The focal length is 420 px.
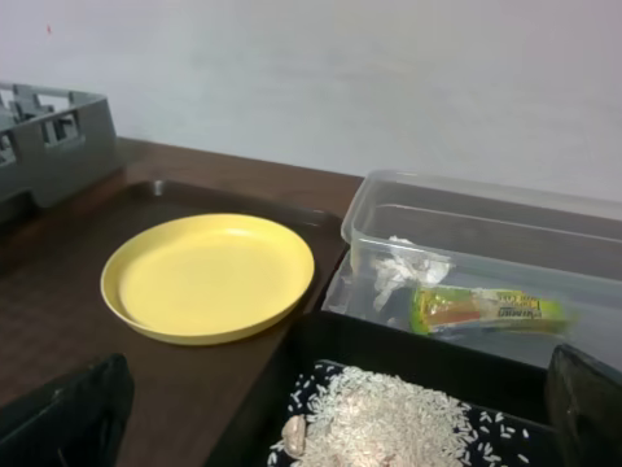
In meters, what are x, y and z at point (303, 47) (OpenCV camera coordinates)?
(-0.009, -0.253, 0.571)

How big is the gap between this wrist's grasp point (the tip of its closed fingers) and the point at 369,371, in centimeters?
22.4

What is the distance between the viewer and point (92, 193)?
1.818ft

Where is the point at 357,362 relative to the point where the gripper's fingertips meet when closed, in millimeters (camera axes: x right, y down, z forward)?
(30, 60, 214)

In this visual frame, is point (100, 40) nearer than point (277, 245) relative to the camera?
No

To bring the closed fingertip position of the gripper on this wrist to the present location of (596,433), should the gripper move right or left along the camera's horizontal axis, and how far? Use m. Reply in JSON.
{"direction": "right", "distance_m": 0.047}

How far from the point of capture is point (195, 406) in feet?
0.915

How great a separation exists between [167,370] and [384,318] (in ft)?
0.548

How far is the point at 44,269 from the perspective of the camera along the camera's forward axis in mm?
403

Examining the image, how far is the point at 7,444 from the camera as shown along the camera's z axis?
6.6 centimetres

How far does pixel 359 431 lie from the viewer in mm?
262

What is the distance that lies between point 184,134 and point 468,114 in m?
0.445

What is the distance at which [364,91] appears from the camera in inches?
22.38

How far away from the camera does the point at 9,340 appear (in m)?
0.326

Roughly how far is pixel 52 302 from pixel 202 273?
0.409 ft

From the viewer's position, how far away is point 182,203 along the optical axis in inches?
20.75

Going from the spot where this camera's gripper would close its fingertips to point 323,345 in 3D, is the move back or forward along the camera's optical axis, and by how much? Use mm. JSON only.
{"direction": "forward", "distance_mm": 216}

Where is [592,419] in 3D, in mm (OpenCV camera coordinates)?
(51, 33, 73)

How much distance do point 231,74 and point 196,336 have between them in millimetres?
442

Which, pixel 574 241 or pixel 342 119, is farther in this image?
pixel 342 119

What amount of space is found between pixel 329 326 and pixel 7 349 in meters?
0.239

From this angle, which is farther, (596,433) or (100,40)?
(100,40)

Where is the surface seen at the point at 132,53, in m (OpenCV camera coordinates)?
(-0.278, -0.282, 0.667)

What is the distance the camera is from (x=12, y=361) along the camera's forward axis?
1.013ft

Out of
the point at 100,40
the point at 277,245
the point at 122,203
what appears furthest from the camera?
the point at 100,40

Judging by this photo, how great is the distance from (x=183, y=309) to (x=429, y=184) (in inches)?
9.42

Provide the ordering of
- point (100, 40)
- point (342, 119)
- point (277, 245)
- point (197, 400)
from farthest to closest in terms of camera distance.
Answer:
point (100, 40) → point (342, 119) → point (277, 245) → point (197, 400)
